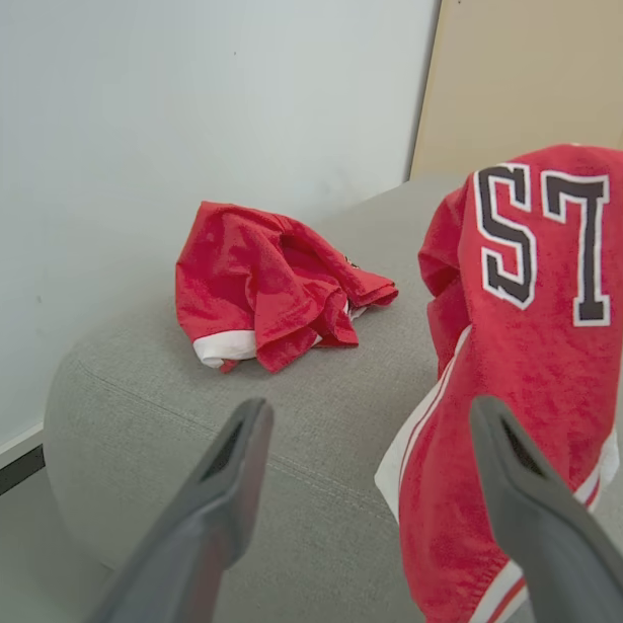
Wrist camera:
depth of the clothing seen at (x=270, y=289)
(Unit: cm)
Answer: around 41.9 centimetres
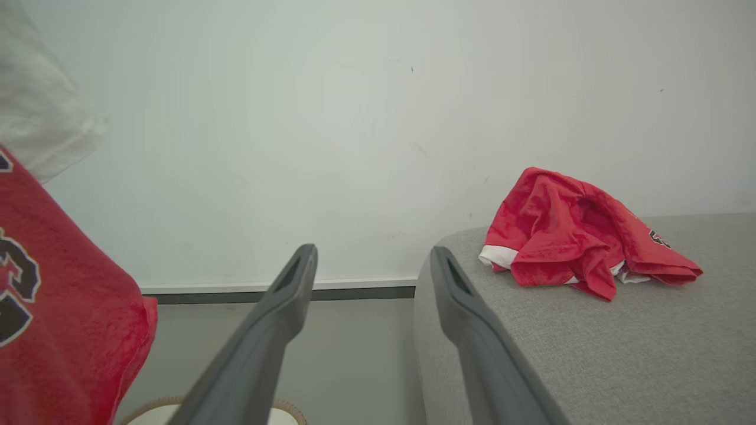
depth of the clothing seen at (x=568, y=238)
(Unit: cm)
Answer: around 29.6 centimetres
